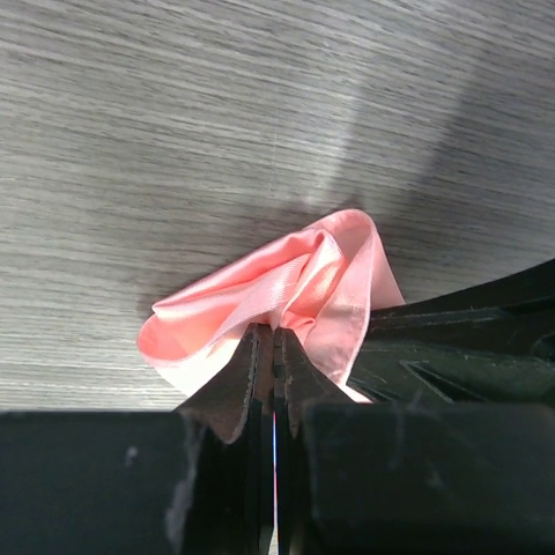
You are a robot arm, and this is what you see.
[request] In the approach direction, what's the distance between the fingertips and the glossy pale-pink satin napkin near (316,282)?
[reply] 1.3 centimeters forward.
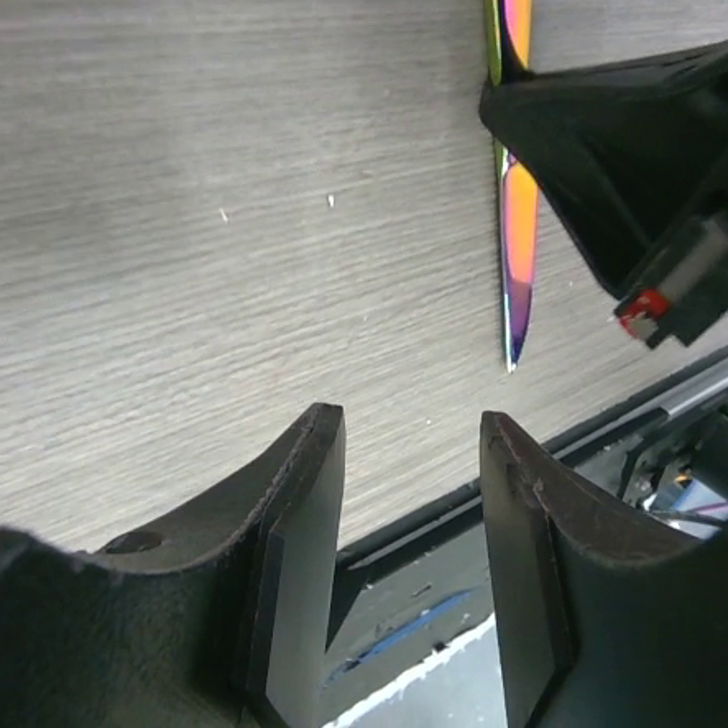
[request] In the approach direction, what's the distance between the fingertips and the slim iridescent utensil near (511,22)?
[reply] 12.9 centimeters forward.
